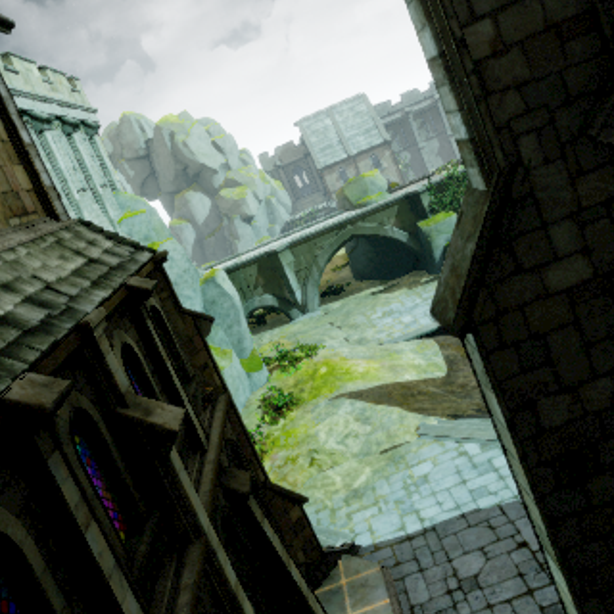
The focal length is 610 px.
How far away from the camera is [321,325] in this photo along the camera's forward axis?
36.4 metres

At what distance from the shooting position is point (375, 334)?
103ft

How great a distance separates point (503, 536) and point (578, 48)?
11.9 meters

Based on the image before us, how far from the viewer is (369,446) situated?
70.1 ft

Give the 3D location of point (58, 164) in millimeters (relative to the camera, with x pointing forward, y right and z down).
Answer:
(21050, -8856, -5133)

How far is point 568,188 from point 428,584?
1078 cm

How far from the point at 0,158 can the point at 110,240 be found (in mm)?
2781

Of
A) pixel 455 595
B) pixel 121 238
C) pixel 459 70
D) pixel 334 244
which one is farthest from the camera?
pixel 334 244

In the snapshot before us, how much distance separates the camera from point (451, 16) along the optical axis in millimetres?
6812

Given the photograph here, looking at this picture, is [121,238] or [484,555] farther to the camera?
[484,555]

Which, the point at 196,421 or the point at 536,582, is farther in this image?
the point at 536,582

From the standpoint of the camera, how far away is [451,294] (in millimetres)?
8047

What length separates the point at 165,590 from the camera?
7976 mm

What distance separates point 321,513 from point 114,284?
11.7 meters

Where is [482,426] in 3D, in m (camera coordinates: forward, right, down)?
(19.96, 5.46, 3.66)

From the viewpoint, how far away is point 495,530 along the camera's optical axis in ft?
51.5

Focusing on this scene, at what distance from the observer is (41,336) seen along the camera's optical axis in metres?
7.14

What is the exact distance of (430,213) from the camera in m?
37.6

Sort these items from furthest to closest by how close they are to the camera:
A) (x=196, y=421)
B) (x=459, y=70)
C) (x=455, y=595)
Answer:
(x=455, y=595)
(x=196, y=421)
(x=459, y=70)

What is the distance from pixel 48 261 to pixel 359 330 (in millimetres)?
24393

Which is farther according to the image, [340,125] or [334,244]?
[340,125]

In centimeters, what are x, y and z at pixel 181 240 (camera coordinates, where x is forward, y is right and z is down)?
(6842, -1430, -770)

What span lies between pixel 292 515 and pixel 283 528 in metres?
0.41
